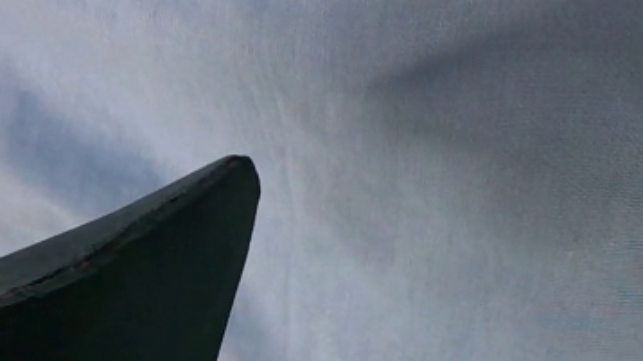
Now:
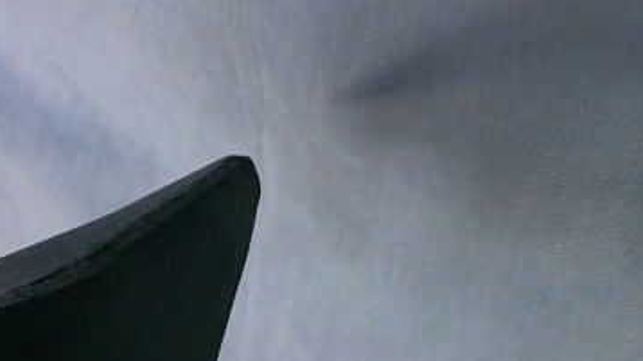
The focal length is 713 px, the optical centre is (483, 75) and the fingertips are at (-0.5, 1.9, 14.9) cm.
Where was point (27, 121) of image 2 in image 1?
[69, 163]
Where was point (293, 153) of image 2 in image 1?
[315, 174]
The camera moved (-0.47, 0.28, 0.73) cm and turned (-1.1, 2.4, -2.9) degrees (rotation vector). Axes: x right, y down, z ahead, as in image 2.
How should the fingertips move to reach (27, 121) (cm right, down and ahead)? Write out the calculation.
Match in image 1: (69, 163)
Lens distortion: small
Corrected for the turn = (69, 163) rotated by (1.1, -2.4, 2.9) degrees = (25, 129)
Parallax in y = 129 - 121 = 8 px, too small to triangulate
Depth by eye ≈ 21.4 cm
Right of the camera ≈ -13.9 cm
Down from the camera ≈ 1.4 cm
From the fingertips = (right, down, depth) - fingertips = (-13.9, 1.4, 21.4) - (-0.5, 1.9, 14.9) = (-13.4, -0.5, 6.5) cm
Would the fingertips close on that exact spot? no
